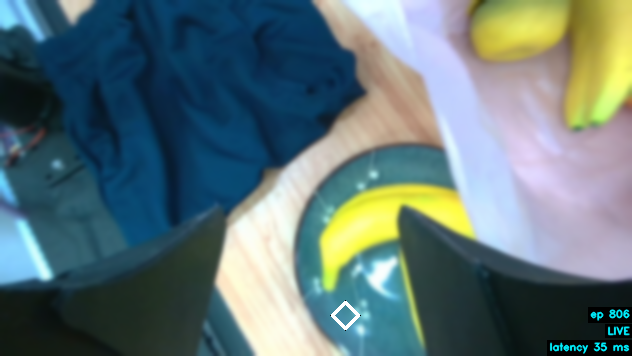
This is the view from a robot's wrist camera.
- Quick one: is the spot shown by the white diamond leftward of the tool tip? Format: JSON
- {"estimate": false}
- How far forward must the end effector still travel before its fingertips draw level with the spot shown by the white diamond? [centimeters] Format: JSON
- {"estimate_cm": 0.9}
